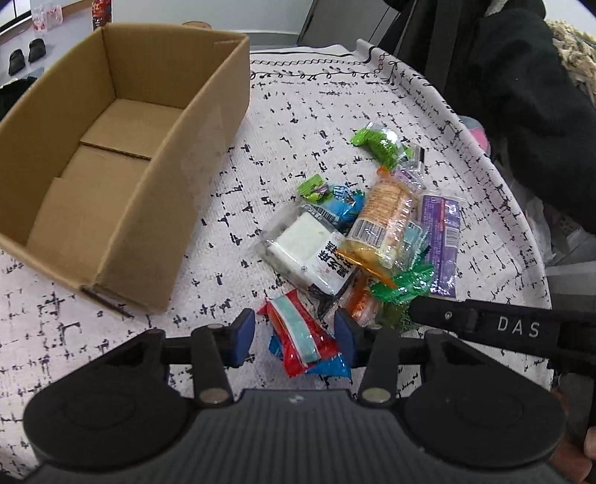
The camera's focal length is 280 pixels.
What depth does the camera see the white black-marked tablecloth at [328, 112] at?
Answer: about 11 in
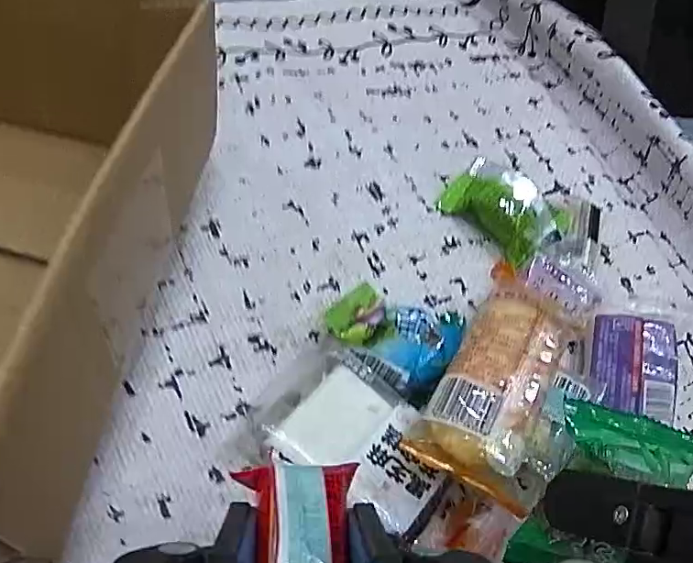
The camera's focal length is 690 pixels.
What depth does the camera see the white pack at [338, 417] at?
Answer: about 10 in
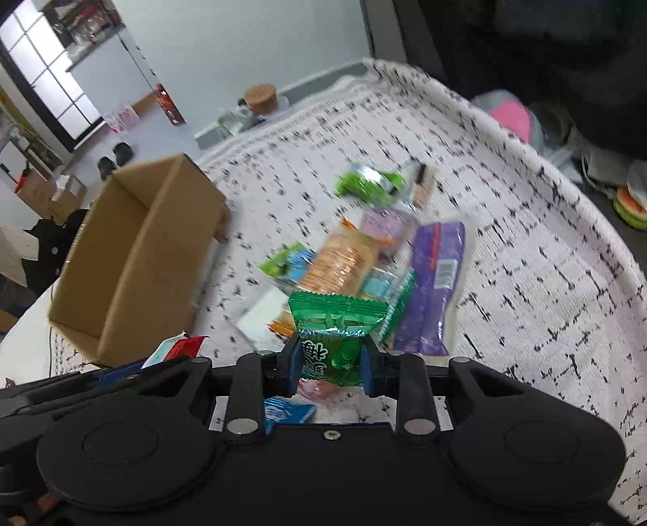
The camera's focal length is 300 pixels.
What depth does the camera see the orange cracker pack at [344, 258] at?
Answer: about 8 in
